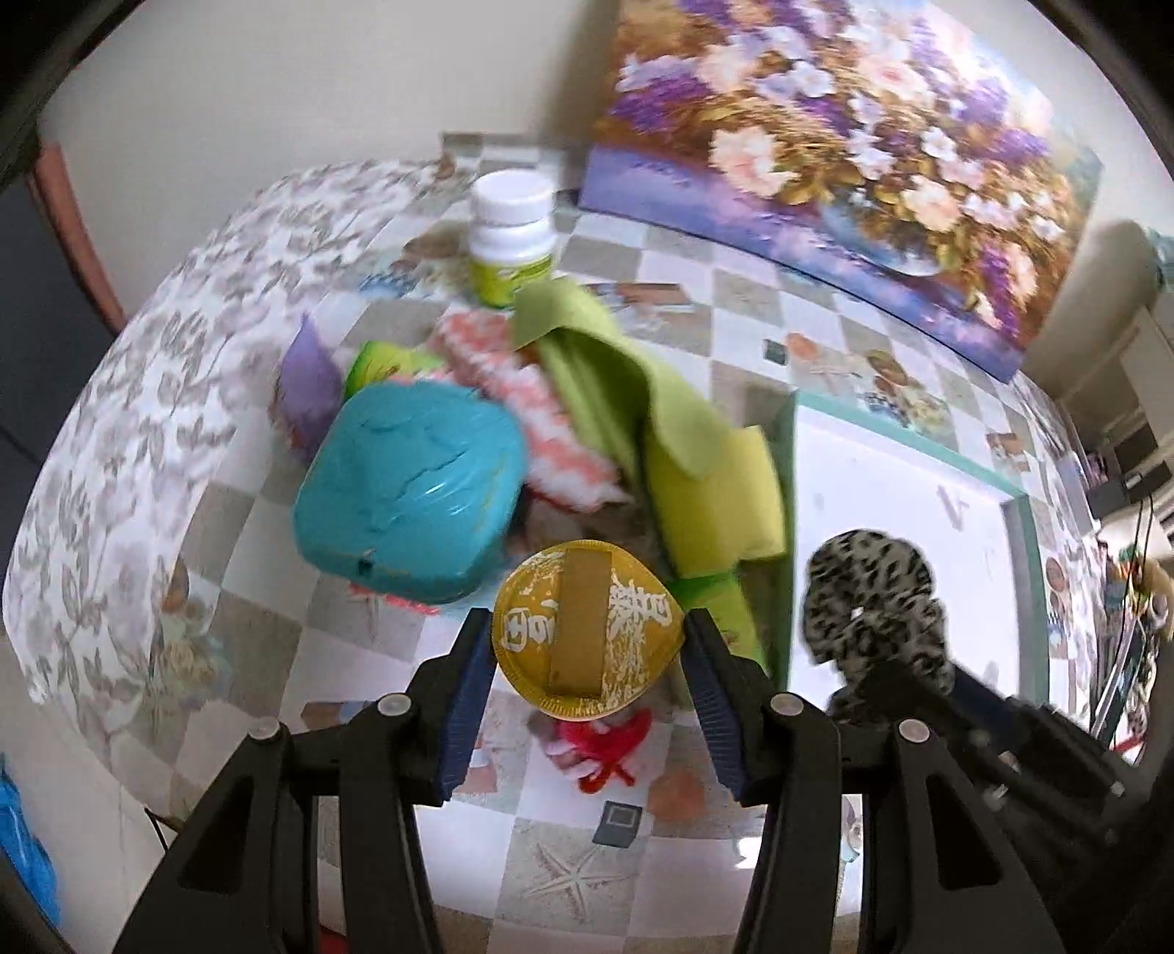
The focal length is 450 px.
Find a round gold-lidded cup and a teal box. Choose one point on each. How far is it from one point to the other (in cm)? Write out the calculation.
Round gold-lidded cup: pixel (582, 622), depth ≈ 11.2 cm
Teal box: pixel (412, 486), depth ≈ 14.8 cm
Gap across the image ≈ 6.9 cm
Depth gap = 14.8 − 11.2 = 3.6 cm
Straight-line distance = √(gap across the image² + depth gap²) = √(6.9² + 3.6²) = 7.8 cm
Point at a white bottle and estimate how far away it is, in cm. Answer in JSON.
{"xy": [513, 234], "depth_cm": 23.5}
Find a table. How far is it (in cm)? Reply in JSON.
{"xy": [660, 293], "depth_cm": 33.7}
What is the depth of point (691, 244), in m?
0.378
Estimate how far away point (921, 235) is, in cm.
31.0
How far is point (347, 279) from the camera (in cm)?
31.4
